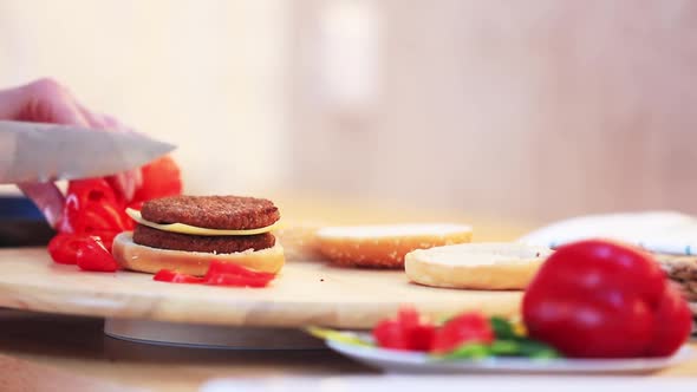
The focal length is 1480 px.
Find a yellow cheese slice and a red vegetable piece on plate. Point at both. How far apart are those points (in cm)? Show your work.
Yellow cheese slice: at (195, 229), depth: about 91.8 cm
Red vegetable piece on plate: at (463, 332), depth: about 69.4 cm
Offset across the image: about 15.5 cm
Depth offset = 91.8 - 69.4 = 22.4 cm
Total distance = sqrt(offset across the image^2 + depth offset^2) = sqrt(15.5^2 + 22.4^2) = 27.2 cm
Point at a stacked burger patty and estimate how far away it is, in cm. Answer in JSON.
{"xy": [208, 220], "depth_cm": 91.6}
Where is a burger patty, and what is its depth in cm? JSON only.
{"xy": [201, 241], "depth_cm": 92.6}
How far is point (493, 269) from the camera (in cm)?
87.0
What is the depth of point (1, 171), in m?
0.985
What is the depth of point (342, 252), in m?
1.014
